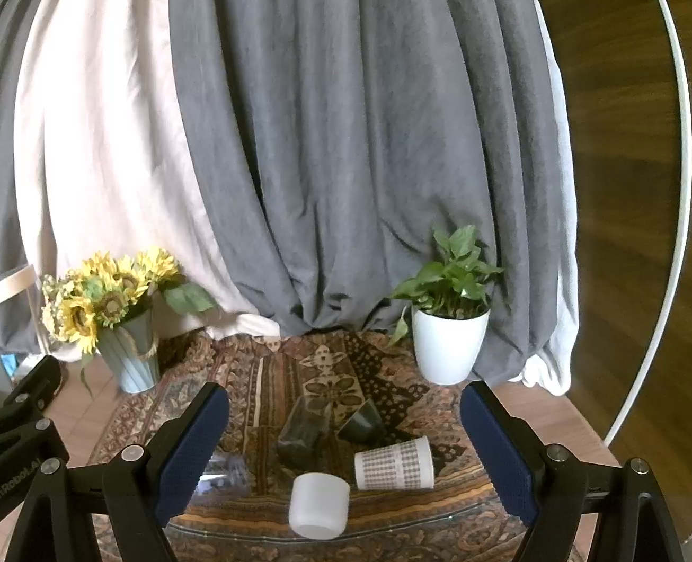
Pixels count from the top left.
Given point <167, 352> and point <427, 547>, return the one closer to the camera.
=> point <427, 547>
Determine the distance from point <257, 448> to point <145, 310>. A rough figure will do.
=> 325 mm
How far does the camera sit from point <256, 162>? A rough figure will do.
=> 540 mm
